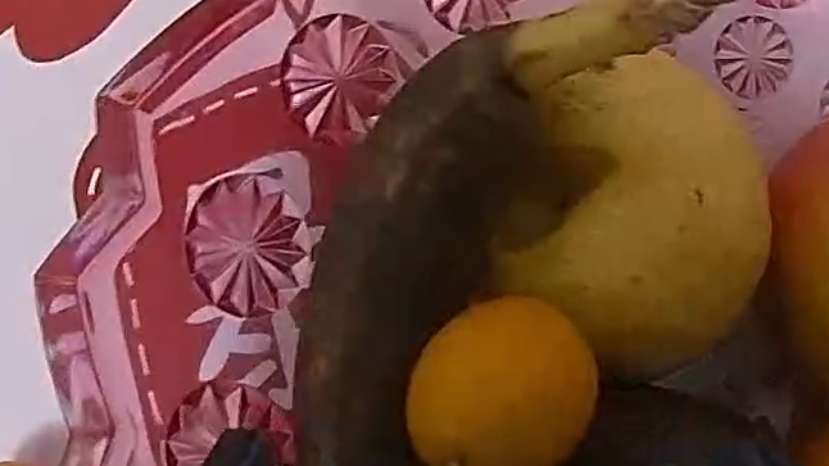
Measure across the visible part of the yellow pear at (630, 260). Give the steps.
True size ≈ 6.3 cm
Edge pixels: (605, 370), (678, 60)
Size in the image = sqrt((678 - 605)^2 + (370 - 60)^2) = 318 px
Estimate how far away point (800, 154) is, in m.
0.167
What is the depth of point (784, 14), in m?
0.202
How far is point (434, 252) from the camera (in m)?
0.137
